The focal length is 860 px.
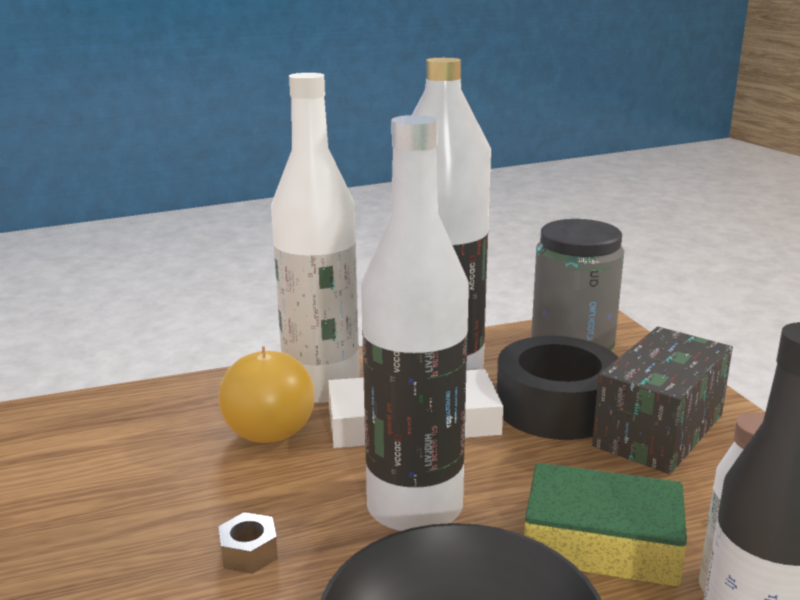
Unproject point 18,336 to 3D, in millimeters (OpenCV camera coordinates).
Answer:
(-1125, 108, 2543)

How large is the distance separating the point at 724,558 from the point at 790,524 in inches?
1.87

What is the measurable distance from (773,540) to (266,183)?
3541mm

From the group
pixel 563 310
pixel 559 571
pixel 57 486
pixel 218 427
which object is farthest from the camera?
pixel 563 310

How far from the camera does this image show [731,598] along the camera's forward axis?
0.465 metres

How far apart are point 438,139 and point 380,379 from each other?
24.5 centimetres

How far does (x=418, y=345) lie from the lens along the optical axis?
1.922ft

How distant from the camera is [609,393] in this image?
2.373ft

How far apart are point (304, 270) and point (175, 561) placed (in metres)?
0.275

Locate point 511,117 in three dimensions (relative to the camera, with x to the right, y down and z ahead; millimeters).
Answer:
(549, -899, 4250)

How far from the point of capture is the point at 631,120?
14.998ft

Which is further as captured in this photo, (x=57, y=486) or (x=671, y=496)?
(x=57, y=486)

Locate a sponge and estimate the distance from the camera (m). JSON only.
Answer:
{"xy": [610, 522], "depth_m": 0.591}

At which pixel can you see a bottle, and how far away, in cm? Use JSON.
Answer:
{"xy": [315, 248], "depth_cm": 76.6}

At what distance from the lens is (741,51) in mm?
4725

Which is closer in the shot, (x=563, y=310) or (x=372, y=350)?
(x=372, y=350)

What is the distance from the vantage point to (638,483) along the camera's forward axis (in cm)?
63.2

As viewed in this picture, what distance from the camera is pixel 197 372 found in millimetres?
886

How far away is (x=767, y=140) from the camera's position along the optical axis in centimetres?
466.8
